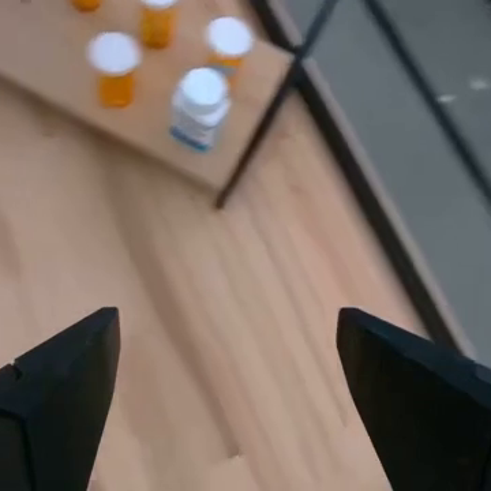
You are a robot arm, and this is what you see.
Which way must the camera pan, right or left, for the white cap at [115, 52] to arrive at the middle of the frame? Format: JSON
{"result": "left"}
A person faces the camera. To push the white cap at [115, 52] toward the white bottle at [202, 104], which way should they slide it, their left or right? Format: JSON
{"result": "left"}
